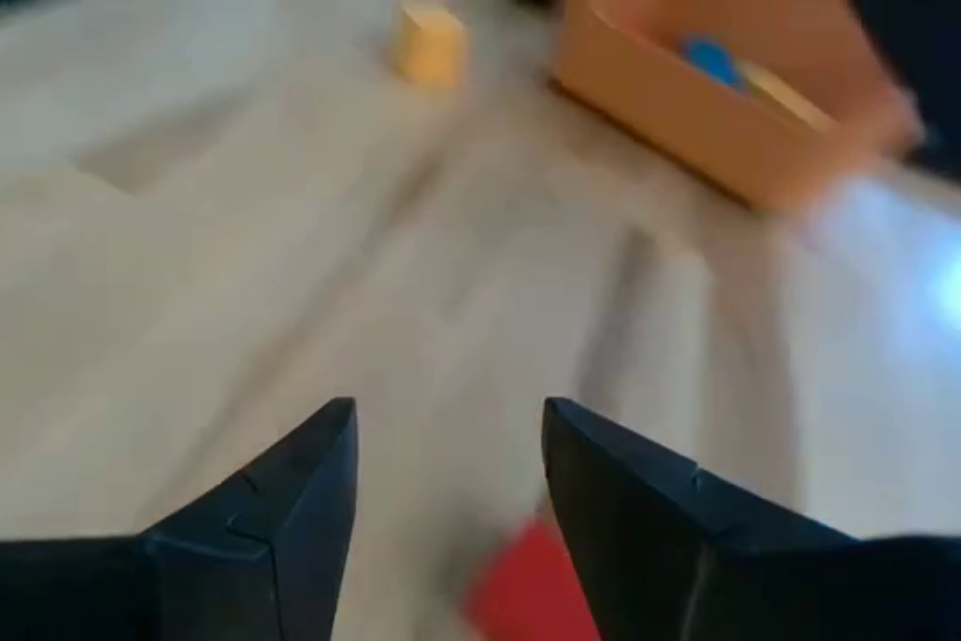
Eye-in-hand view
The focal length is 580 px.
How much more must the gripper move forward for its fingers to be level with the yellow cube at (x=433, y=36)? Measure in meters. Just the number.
0.250

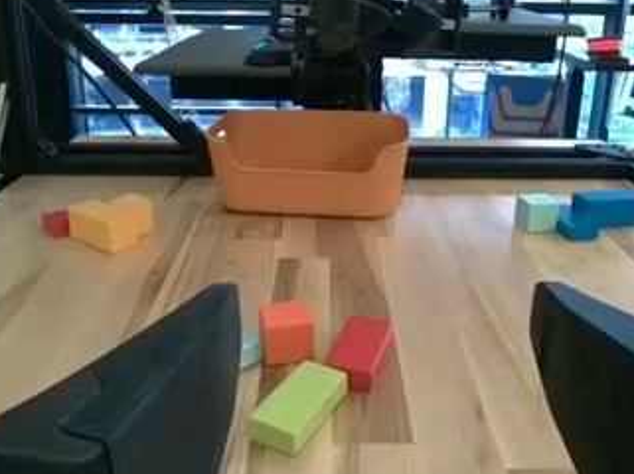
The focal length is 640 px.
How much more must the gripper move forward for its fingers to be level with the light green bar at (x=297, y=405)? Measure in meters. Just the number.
0.190

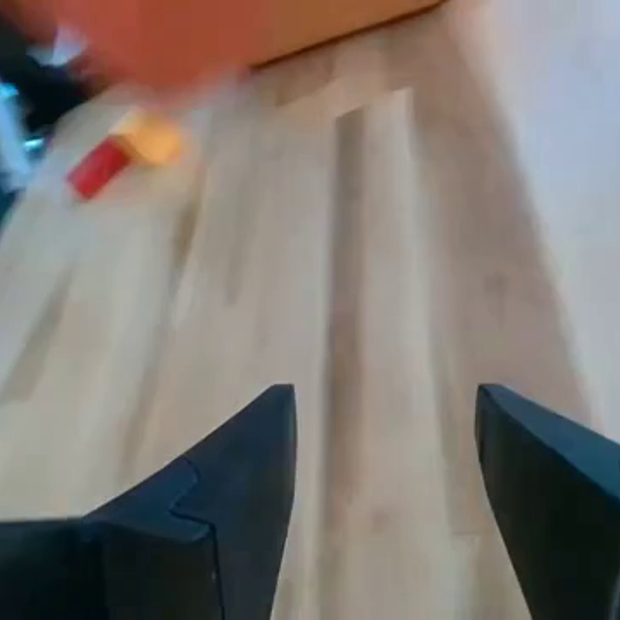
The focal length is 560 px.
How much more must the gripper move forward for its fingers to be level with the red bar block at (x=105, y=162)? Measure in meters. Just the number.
0.323

